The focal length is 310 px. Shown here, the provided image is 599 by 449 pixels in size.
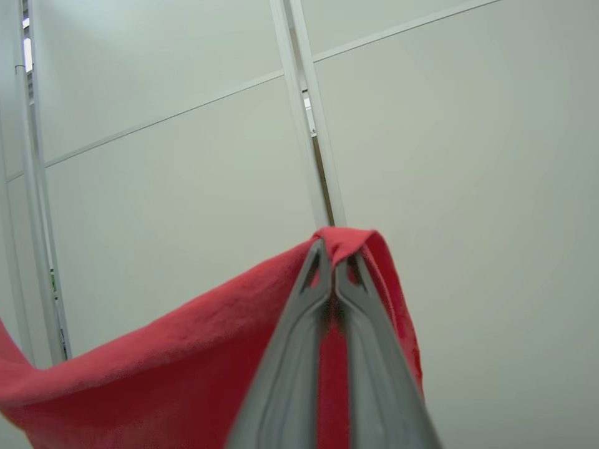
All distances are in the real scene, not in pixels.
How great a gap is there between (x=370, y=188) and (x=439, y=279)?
0.741ft

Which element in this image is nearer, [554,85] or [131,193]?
[554,85]

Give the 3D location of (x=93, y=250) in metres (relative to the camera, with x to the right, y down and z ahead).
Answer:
(-0.566, 0.072, 0.880)

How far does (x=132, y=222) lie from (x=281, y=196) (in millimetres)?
427

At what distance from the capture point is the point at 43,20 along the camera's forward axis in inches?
36.21

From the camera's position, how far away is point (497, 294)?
55.6 centimetres

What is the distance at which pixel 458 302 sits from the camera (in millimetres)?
576

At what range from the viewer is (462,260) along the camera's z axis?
1.881ft

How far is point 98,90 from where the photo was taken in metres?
0.87

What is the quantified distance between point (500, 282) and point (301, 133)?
0.50 meters

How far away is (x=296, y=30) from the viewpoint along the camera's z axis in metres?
0.67

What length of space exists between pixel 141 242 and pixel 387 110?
0.68m

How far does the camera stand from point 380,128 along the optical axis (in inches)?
24.18

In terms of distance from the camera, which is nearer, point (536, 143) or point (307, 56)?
point (536, 143)

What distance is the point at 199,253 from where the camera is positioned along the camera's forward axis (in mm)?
755

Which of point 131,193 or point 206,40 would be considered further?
point 131,193

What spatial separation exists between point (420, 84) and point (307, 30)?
272mm

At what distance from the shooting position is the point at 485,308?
0.56 meters

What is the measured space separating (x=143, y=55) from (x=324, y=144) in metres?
0.56

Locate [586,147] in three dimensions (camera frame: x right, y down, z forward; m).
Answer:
(0.512, -0.138, 0.500)

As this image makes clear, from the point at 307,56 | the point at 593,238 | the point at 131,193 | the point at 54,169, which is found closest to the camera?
the point at 593,238

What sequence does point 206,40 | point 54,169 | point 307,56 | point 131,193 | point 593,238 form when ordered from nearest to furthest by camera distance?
1. point 593,238
2. point 307,56
3. point 206,40
4. point 131,193
5. point 54,169

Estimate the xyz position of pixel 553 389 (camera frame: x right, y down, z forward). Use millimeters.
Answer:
(477, 311, 530)
